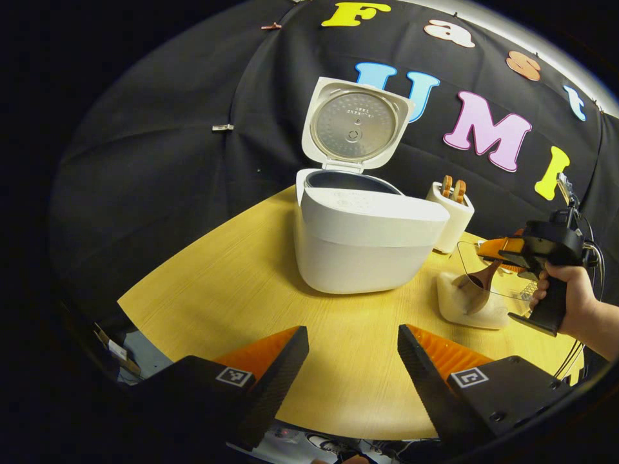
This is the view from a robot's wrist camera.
Query: How much is the distance from the wooden spoon located at (477, 291) to the white rice cooker located at (362, 238), in cm? A rough figure will do.
Result: 26 cm
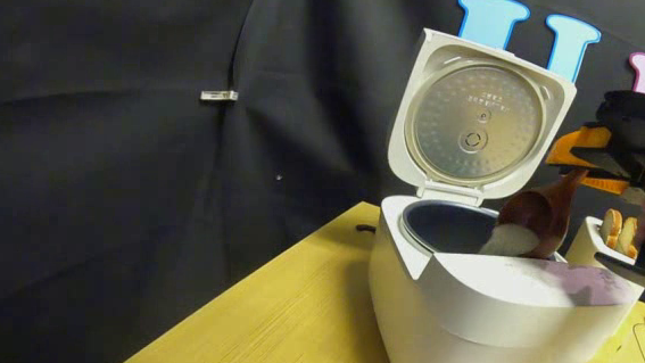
Query: How much is the distance from the white rice cooker located at (486, 321) to the yellow worktop located at (213, 355), in cm? A rough figure will do.
Result: 30 cm
